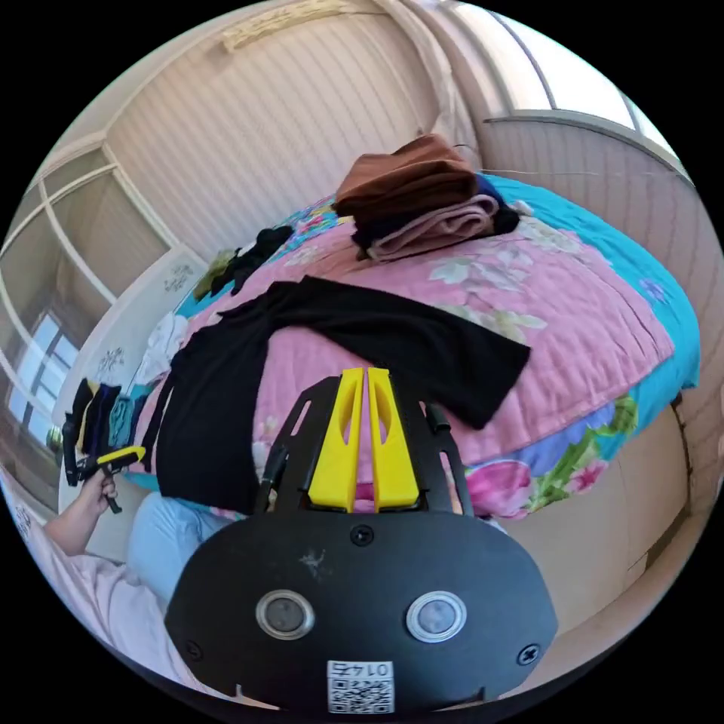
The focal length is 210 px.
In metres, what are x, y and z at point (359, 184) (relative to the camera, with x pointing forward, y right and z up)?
(0.283, -0.009, 0.322)

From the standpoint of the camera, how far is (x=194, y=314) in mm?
959

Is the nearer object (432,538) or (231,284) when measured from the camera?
(432,538)

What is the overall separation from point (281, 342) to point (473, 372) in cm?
32.5

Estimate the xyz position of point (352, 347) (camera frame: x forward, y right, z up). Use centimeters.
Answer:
(29.1, -1.6, 3.2)

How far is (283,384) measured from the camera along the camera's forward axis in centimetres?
31.5

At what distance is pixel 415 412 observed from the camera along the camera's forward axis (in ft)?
0.287

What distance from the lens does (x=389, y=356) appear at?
26.2cm

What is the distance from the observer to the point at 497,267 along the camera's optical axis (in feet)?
0.908

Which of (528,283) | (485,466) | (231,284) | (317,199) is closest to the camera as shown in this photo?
(485,466)

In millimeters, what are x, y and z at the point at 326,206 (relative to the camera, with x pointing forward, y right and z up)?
(1098, -243, 1042)

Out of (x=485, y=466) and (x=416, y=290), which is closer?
(x=485, y=466)

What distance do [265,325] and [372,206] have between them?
31.7 cm

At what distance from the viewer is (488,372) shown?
20.1 cm

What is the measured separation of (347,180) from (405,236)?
18.7 centimetres

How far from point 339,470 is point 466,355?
20.6 cm

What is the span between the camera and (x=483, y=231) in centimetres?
32.4

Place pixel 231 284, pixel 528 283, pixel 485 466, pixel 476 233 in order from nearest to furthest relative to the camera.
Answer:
pixel 485 466 → pixel 528 283 → pixel 476 233 → pixel 231 284

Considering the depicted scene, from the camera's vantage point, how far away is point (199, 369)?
1.564ft

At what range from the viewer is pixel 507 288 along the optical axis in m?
0.247

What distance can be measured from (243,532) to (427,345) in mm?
250

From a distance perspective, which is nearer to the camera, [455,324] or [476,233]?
[455,324]

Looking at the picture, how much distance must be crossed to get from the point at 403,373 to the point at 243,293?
2.368 feet
